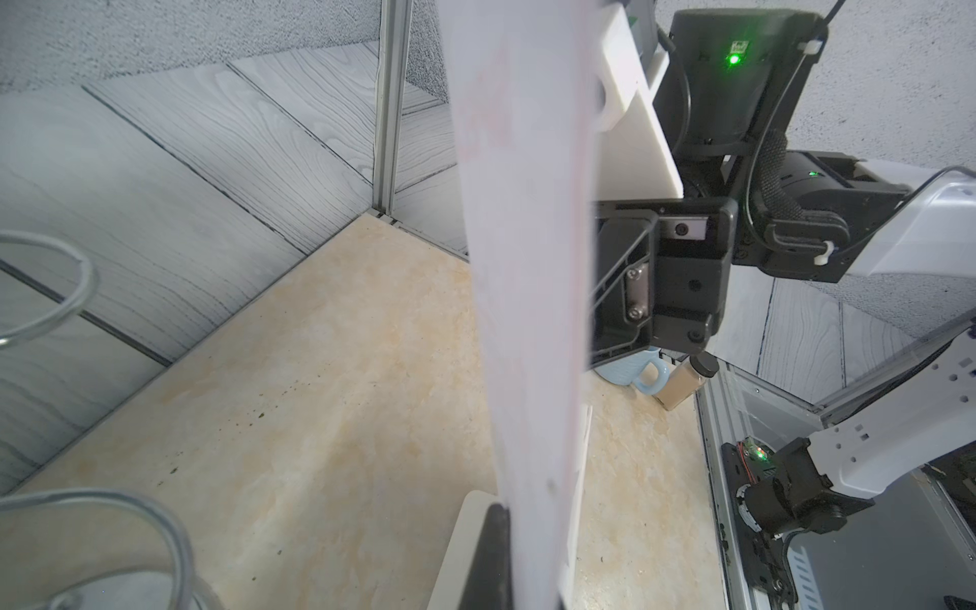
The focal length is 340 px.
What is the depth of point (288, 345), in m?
0.431
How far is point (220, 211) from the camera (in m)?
0.372
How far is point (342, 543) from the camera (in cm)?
32.6
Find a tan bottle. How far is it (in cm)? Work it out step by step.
Pixel: (699, 367)
Opposite edges: (659, 400), (713, 356)
Apparent span = √((713 − 659)² + (400 − 356)²) = 70 px
Real span ≈ 10.7 cm
Distance from the camera = focal length × real span ÷ apparent span = 340 × 10.7 ÷ 70 = 52.0 cm
